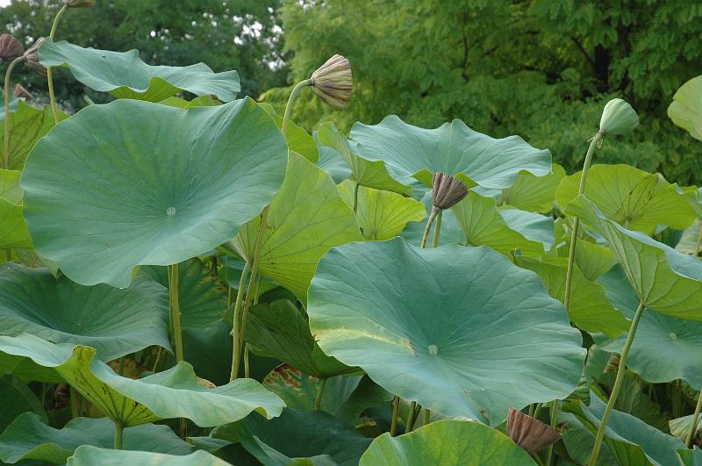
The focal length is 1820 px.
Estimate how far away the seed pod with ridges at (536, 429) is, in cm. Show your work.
Edges: (507, 413), (560, 438)
Actual size ≈ 10.5 cm
Size in the image = √((560 − 507)² + (438 − 413)²) = 59 px
Depth = focal length × actual size ÷ size in the image = 1820 × 10.5 ÷ 59 = 323.9 cm
